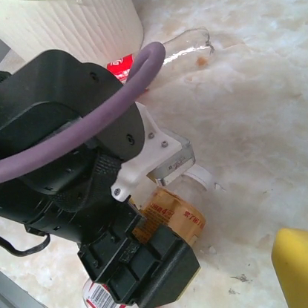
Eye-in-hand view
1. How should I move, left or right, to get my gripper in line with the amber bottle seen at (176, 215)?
right
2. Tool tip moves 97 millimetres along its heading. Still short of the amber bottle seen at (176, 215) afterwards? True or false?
true
